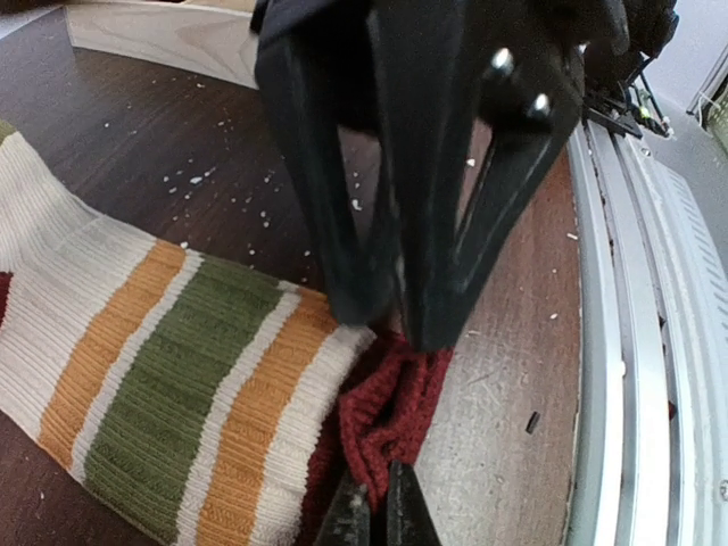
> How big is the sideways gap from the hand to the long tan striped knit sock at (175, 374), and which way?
Estimate: 2.4 inches to the left.
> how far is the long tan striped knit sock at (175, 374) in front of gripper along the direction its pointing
Around 0.7 inches to go.
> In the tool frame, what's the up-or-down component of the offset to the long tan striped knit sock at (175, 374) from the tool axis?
A correction of 0.7 inches up.
